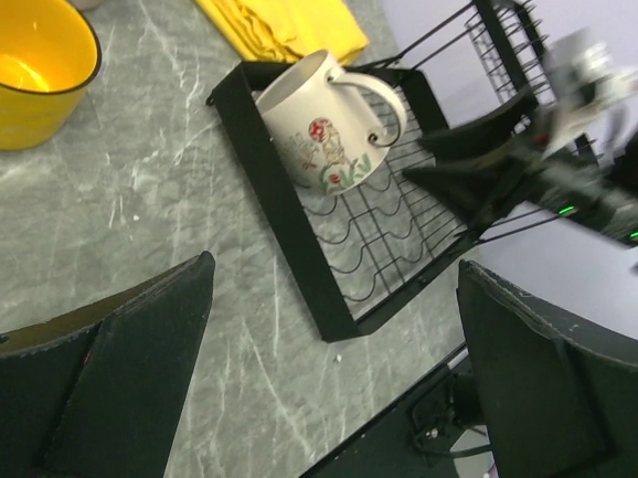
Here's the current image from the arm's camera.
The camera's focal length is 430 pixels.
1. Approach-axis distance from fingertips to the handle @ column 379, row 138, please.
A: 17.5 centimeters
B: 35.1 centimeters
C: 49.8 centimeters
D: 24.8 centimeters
D
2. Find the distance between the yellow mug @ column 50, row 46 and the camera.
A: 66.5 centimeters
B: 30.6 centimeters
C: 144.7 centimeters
B
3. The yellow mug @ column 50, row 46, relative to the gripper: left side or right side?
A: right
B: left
B
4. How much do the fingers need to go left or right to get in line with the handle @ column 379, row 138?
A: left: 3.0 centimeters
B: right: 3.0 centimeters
B
